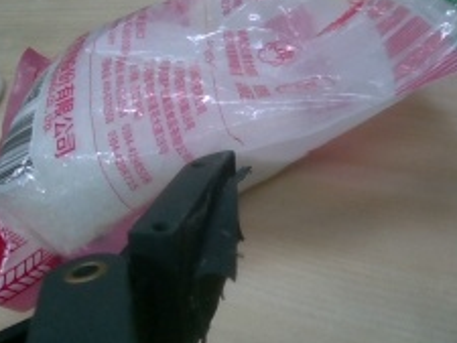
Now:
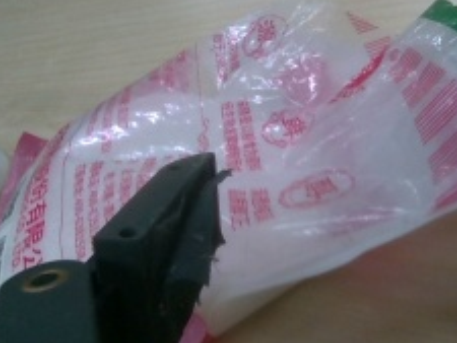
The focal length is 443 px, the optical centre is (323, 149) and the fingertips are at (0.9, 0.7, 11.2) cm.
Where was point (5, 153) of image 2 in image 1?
out of view
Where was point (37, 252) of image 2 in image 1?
[68, 119]
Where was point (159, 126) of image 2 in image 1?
[171, 42]
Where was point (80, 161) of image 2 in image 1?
[105, 56]
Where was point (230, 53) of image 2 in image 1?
out of view
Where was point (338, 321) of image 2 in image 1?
[316, 202]
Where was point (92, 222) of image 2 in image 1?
[119, 95]
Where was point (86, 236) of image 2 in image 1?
[114, 108]
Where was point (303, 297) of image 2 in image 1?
[290, 178]
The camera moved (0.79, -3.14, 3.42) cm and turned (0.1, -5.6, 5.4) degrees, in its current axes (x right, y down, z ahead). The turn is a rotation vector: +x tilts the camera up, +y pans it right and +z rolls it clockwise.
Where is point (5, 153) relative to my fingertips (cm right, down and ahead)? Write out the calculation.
In image 1: out of view, so can't triangulate
Depth ≈ 25.4 cm
Right of the camera ≈ -18.5 cm
Down from the camera ≈ 0.2 cm
From the fingertips = (right, down, depth) - fingertips = (-18.5, 0.2, 25.4) - (0.9, 0.7, 11.2) = (-19.4, -0.5, 14.2) cm
Would the fingertips close on that exact spot? no
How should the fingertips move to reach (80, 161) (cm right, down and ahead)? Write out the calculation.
In image 1: (105, 56)
Lens distortion: small
Corrected for the turn = (105, 56) rotated by (-0.1, 5.6, -5.4) degrees = (149, 79)
Disparity in y = 79 - 161 = -82 px
Pixels from centre = 79 - 149 = -70 px
Depth = (focal length * move down - pixels from centre * move ahead) / disparity = (443 * (-3.14) - (-70) * 3.42) / (-82) = (-1391.02 - (-239.4)) / (-82) = -1151.62 / (-82) = 14.0 cm
Right of the camera = (x - centre x) * depth / focal length = (80 - 323) * 14.0 / 443 = -7.7 cm
Down from the camera = (y - centre y) * depth / focal length = (161 - 149) * 14.0 / 443 = 0.4 cm
From the fingertips = (right, down, depth) - fingertips = (-7.7, 0.4, 14.0) - (0.9, 0.7, 11.2) = (-8.6, -0.3, 2.8) cm
Would the fingertips close on that exact spot? no
